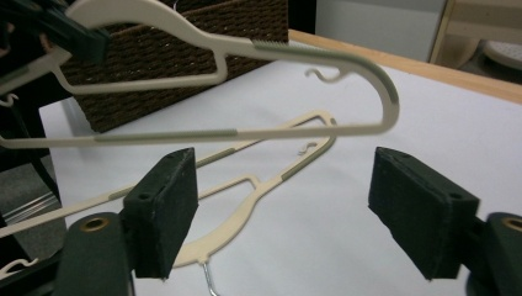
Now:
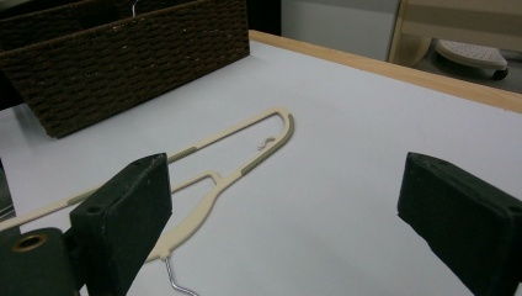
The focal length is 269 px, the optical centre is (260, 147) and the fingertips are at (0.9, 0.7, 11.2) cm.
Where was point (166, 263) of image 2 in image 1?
[204, 268]
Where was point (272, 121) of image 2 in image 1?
[314, 125]
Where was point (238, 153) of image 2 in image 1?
[278, 157]
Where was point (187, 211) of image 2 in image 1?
[226, 215]
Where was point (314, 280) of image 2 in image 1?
out of view
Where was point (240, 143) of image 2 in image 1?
[280, 147]
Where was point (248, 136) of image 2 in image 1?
[288, 139]
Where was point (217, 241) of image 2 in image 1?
[256, 249]
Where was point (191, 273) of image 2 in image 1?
[228, 280]
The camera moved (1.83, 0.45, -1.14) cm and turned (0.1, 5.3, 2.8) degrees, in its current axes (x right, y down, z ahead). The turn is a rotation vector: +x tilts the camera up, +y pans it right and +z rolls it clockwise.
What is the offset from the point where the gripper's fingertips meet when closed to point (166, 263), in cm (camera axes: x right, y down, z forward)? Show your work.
Same point in image 1: (204, 268)
Lens distortion: small
Without the rotation = (204, 268) rotated by (-0.1, -5.3, -2.8) degrees = (184, 275)
Disparity in x = 184 - 166 = 18 px
Pixels from centre = 184 - 260 = -76 px
Depth = (focal length × move right - pixels from centre × move ahead) / disparity = (269 × 1.83 - (-76) × (-1.14)) / 18 = (492.27 - 86.64) / 18 = 405.63 / 18 = 22.5 cm
Right of the camera = (x - centre x) × depth / focal length = (166 - 260) × 22.5 / 269 = -7.9 cm
Down from the camera = (y - centre y) × depth / focal length = (263 - 147) × 22.5 / 269 = 9.7 cm
From the fingertips = (right, down, depth) - fingertips = (-7.9, 9.7, 22.5) - (0.9, 0.7, 11.2) = (-8.8, 9.0, 11.3) cm
Is that point where the fingertips would close? no
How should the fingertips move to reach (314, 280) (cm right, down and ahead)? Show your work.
Same point in image 1: out of view, so can't triangulate
Depth ≈ 20.1 cm
Right of the camera = (x - centre x) × depth / focal length = (314 - 260) × 20.1 / 269 = 4.0 cm
Down from the camera = (y - centre y) × depth / focal length = (280 - 147) × 20.1 / 269 = 9.9 cm
From the fingertips = (right, down, depth) - fingertips = (4.0, 9.9, 20.1) - (0.9, 0.7, 11.2) = (3.1, 9.2, 8.9) cm
Is that point where the fingertips would close? no
